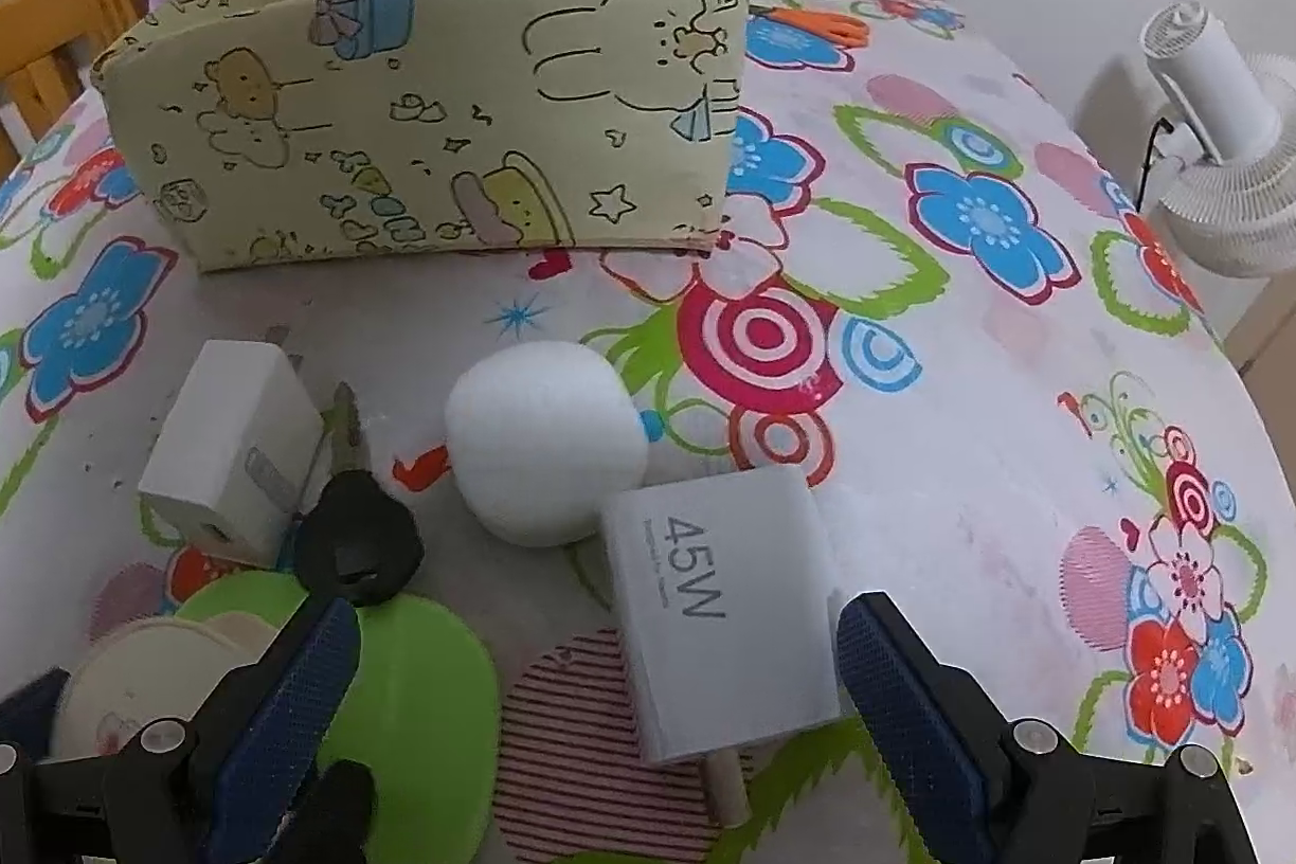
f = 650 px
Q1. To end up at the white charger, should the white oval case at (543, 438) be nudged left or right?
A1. left

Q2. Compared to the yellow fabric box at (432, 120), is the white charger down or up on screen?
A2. down

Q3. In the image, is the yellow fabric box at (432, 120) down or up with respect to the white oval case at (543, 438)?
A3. up

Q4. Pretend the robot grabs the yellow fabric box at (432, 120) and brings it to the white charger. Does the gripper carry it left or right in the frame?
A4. left

